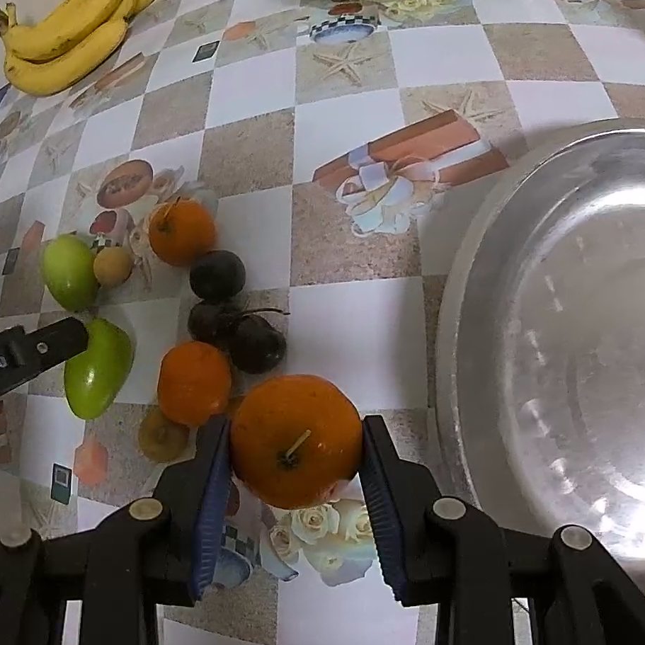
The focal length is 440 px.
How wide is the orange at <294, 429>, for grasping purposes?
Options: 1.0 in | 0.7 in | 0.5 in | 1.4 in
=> 1.4 in
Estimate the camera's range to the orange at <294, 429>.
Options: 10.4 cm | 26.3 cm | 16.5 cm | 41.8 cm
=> 10.4 cm
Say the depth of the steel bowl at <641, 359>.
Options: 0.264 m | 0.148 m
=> 0.148 m
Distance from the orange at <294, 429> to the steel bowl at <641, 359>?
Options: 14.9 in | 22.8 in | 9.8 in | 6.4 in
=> 6.4 in
